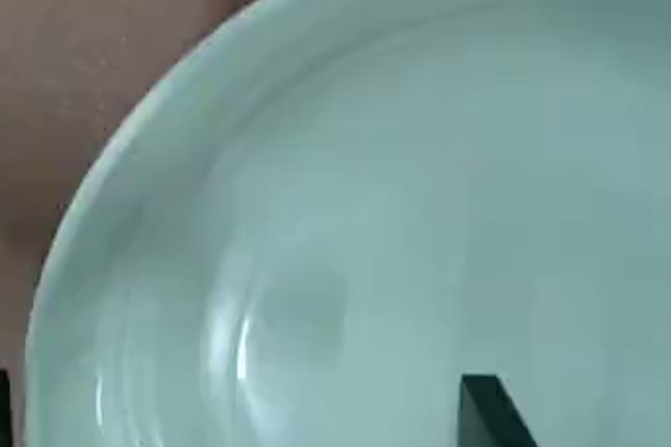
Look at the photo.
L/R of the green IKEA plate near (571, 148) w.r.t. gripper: right
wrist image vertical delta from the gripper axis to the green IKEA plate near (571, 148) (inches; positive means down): -1.9
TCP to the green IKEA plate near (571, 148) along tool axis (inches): 0.5
